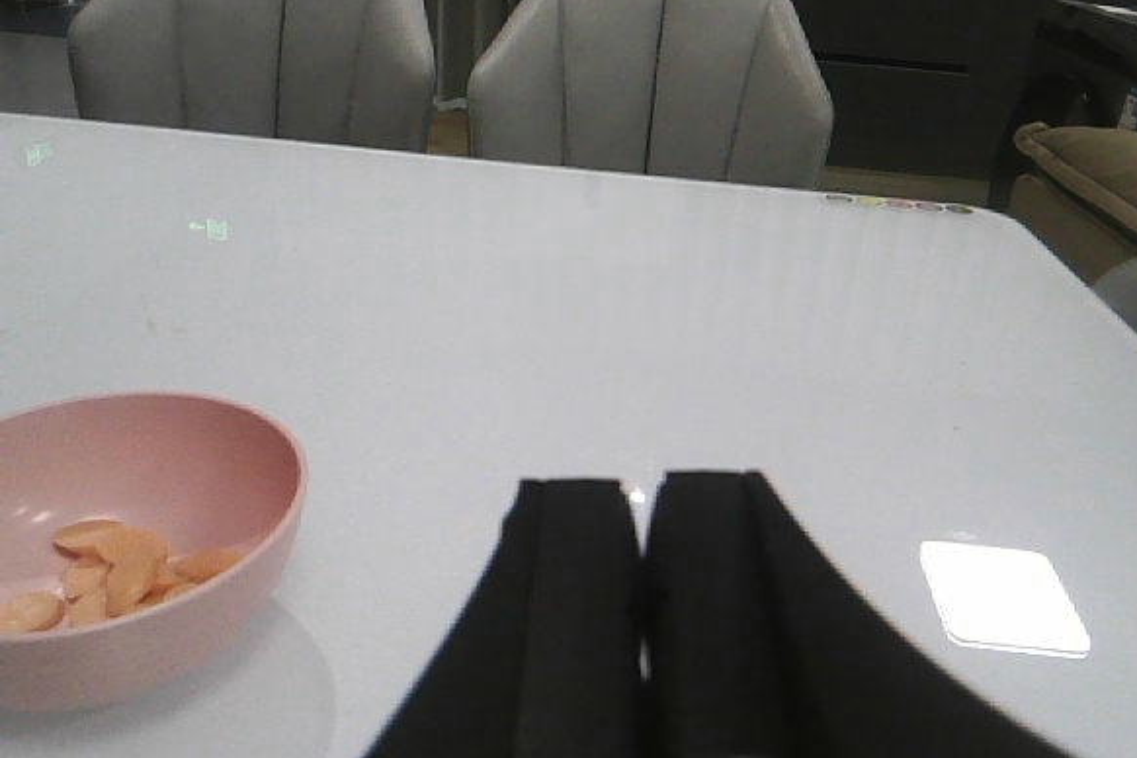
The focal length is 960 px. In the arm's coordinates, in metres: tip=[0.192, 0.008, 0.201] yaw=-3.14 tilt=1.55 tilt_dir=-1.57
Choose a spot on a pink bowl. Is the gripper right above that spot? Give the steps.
Pink bowl: pixel (188, 467)
Going straight down, the gripper lands at: (644, 548)
Error right in the image ≈ -0.169 m
Error up in the image ≈ 0.229 m
Image right, in the arm's axes = (cos(yaw), sin(yaw)) = (cos(-3.14), sin(-3.14)) = (-1.000, -0.002)
Image up, in the arm's axes = (-sin(yaw), cos(yaw)) = (0.002, -1.000)
Move = error right × image right + error up × image up = -0.169 × (-1.000, -0.002) + 0.229 × (0.002, -1.000) = (0.169, -0.229) m
Goal = tip + move = (0.192, 0.008) + (0.169, -0.229) = (0.361, -0.221) m
Length of the move = √(0.169² + (-0.229)²) = 0.285 m
Lined up (within 0.02 m)? 0.285 ≥ 0.02, so no
